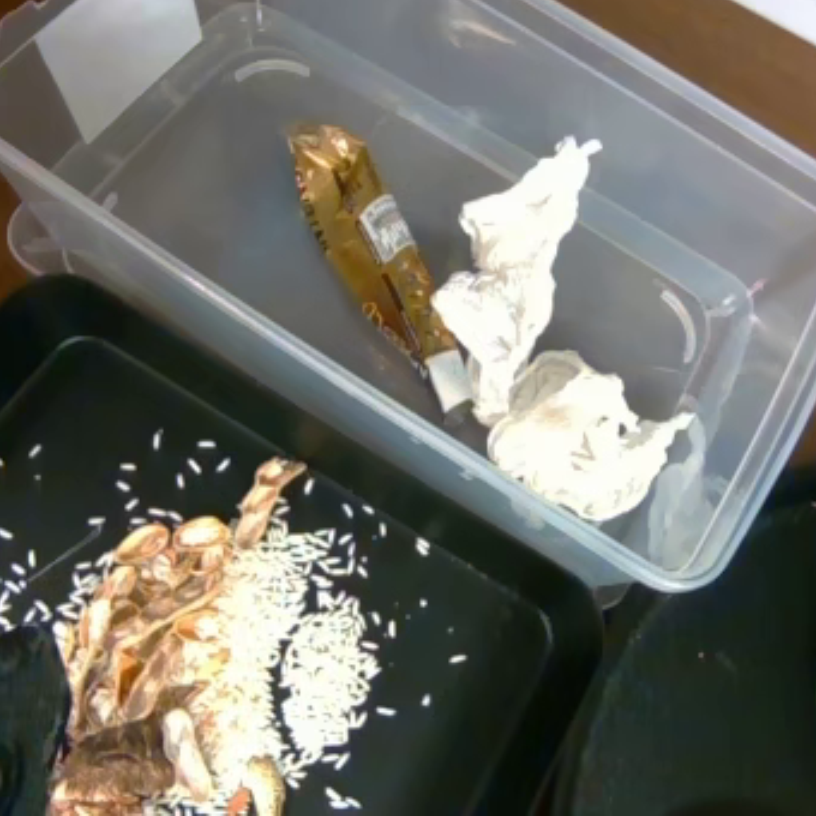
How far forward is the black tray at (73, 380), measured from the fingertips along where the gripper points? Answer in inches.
The approach depth from the fingertips to the black tray at (73, 380) is about 9.1 inches.
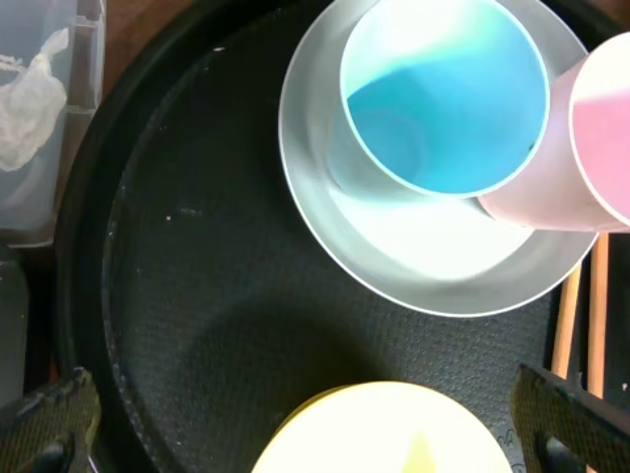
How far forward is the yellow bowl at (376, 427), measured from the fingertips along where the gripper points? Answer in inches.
The approach depth from the fingertips to the yellow bowl at (376, 427) is about 2.1 inches.
